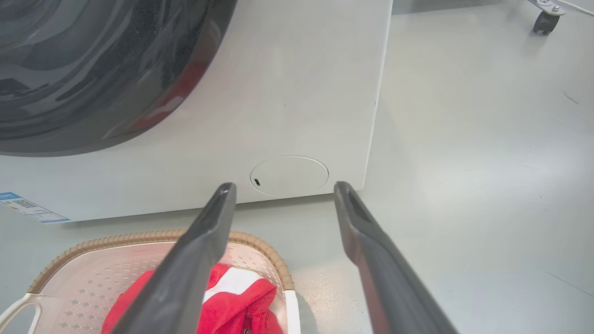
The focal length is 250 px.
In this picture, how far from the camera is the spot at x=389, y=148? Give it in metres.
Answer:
Roughly 0.514 m.
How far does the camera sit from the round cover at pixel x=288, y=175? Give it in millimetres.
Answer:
385 mm or so.
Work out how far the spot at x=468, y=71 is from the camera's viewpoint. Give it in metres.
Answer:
It's roughly 0.634 m from the lens.
